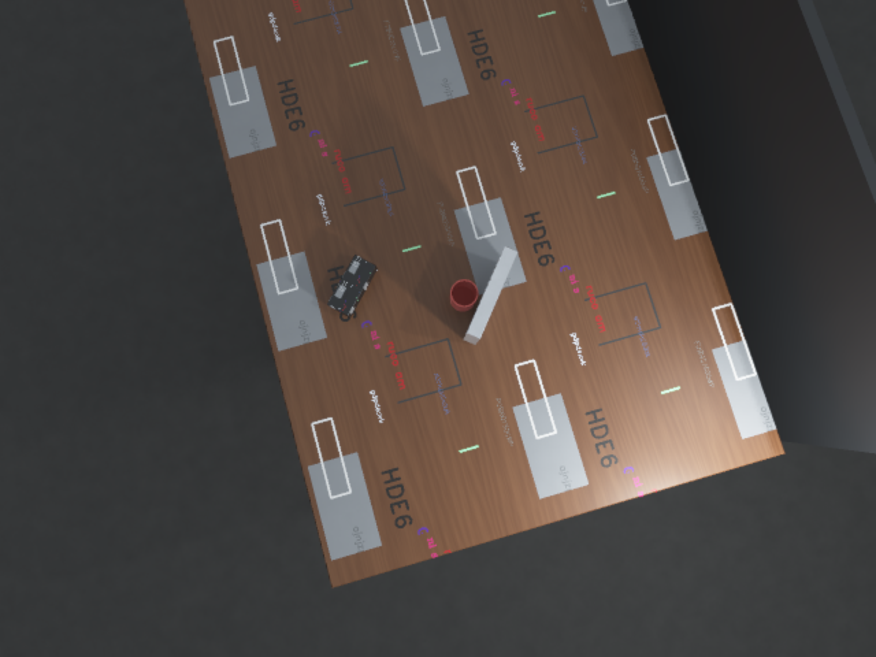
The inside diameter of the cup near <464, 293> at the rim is 1.7 inches.
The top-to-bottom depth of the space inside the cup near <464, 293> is 2.0 inches.
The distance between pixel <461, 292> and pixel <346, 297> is 8.1 inches.
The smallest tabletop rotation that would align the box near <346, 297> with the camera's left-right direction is 62 degrees.
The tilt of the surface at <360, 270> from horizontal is 0 degrees.
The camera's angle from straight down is 7 degrees.
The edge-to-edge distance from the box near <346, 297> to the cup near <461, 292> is 5.6 inches.
